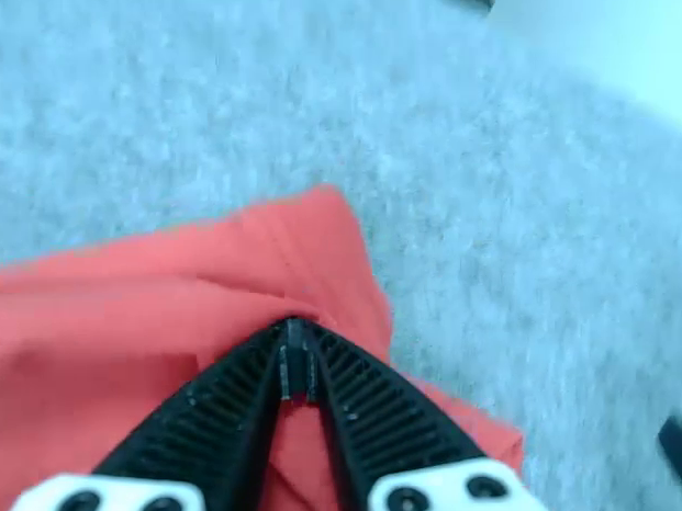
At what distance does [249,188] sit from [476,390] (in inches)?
4.27

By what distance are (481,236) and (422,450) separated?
140mm

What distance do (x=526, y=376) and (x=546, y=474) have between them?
0.035 metres

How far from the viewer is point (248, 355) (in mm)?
114

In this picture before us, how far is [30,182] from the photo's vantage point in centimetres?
14.2

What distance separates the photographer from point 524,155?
0.813 ft

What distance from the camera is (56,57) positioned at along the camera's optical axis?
0.157 metres

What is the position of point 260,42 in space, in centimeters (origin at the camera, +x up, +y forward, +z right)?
(8.3, 19.4, -3.1)

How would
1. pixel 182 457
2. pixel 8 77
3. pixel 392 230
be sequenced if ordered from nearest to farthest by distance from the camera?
1. pixel 182 457
2. pixel 8 77
3. pixel 392 230

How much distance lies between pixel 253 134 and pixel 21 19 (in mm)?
81

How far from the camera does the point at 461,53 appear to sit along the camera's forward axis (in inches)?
9.65

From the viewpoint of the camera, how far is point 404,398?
9.8cm

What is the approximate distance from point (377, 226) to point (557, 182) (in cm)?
11.7

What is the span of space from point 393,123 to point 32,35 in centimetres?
13.3

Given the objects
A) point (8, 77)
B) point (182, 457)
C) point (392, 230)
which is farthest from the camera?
point (392, 230)

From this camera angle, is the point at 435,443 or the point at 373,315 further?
the point at 373,315

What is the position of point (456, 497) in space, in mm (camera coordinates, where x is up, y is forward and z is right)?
(-35, 73, 17)

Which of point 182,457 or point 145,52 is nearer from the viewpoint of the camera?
point 182,457

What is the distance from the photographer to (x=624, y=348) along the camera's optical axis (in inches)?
9.22

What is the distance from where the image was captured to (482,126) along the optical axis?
0.783ft

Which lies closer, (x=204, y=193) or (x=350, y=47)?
(x=204, y=193)

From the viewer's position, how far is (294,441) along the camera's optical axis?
12.2cm

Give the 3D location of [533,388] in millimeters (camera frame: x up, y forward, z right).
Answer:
(-51, 196, 74)
